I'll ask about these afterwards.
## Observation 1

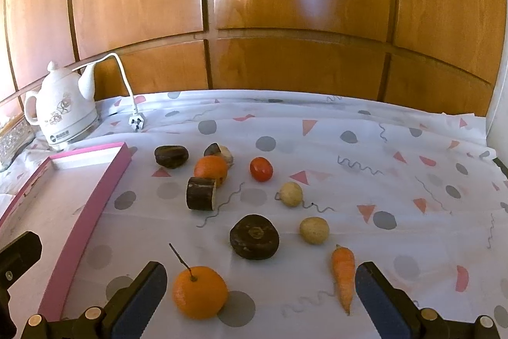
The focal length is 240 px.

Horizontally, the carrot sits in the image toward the right.
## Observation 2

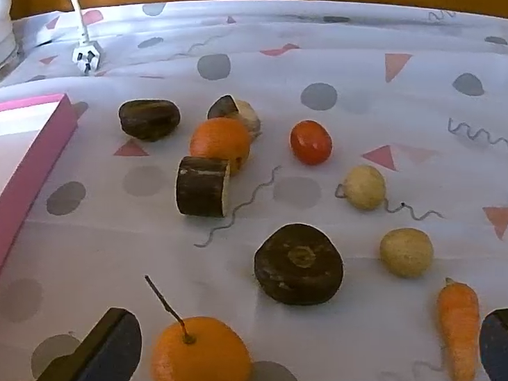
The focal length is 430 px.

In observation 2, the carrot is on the right.
